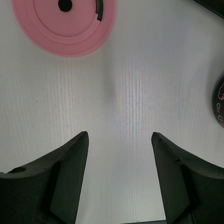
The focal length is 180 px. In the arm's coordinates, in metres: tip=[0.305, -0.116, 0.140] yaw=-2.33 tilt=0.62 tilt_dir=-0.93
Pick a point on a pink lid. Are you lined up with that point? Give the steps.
Pink lid: at (62, 23)
Going straight down, the gripper lands at: (112, 105)
Offset right in the image ~ -0.062 m
Offset up in the image ~ 0.107 m
Image right, in the arm's axes = (cos(yaw), sin(yaw)) = (cos(-2.33), sin(-2.33)) = (-0.688, -0.725)
Image up, in the arm's axes = (-sin(yaw), cos(yaw)) = (0.725, -0.688)
Move = offset right * image right + offset up * image up = -0.062 * (-0.688, -0.725) + 0.107 * (0.725, -0.688) = (0.120, -0.029) m
Target = tip + move = (0.305, -0.116) + (0.120, -0.029) = (0.425, -0.145) m
Length of the move = sqrt(0.120**2 + (-0.029)**2) = 0.123 m
Lined up (within 0.02 m)? 0.123 >= 0.02, so no
